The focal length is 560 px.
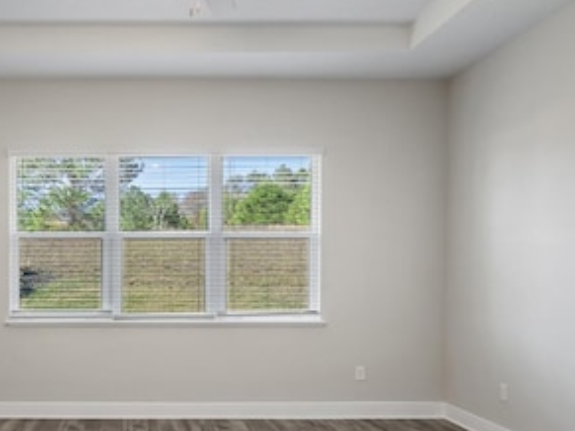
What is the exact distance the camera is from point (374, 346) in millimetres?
4878

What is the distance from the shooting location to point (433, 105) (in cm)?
520

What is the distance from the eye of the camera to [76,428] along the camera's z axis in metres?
3.94

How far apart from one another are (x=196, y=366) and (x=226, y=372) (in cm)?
25

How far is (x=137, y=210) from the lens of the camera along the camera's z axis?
4.62m

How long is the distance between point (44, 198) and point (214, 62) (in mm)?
1749

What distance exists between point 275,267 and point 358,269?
0.68 m

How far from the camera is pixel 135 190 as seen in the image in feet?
15.2

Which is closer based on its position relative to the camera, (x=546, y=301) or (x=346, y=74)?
(x=546, y=301)

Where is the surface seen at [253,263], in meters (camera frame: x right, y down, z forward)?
(-0.31, 0.42, 4.81)

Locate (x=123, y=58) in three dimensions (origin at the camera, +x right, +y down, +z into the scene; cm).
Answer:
(-122, -114, 413)

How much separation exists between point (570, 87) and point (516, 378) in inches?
73.5

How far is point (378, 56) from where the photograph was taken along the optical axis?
455 centimetres

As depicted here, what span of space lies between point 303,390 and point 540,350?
67.5 inches

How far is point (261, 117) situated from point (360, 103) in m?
0.82

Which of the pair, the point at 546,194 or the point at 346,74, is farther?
the point at 346,74

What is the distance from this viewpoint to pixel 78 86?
4521mm

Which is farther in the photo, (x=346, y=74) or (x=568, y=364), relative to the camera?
(x=346, y=74)

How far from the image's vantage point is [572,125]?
387 centimetres

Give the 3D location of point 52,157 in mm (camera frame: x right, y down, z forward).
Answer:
(-1950, -491, 4463)

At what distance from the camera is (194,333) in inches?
179
